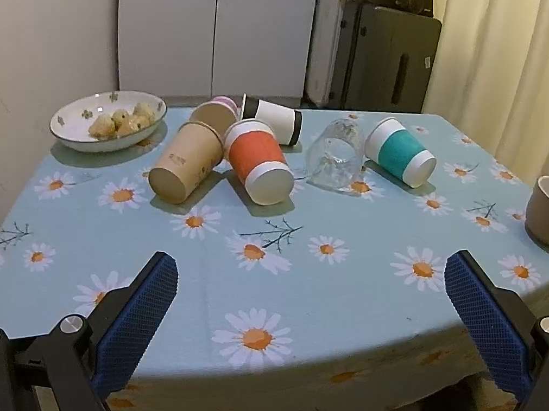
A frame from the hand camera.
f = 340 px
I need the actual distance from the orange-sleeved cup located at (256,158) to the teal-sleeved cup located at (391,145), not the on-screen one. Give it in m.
Roughly 0.199 meters in a straight line.
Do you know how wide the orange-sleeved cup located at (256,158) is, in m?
0.057 meters
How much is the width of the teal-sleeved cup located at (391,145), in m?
Probably around 0.063 meters.
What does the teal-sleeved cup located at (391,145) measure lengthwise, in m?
0.107 meters, roughly.
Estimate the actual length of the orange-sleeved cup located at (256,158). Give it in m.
Maybe 0.111 meters.
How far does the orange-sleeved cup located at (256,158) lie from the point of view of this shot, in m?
It's about 0.370 meters away.
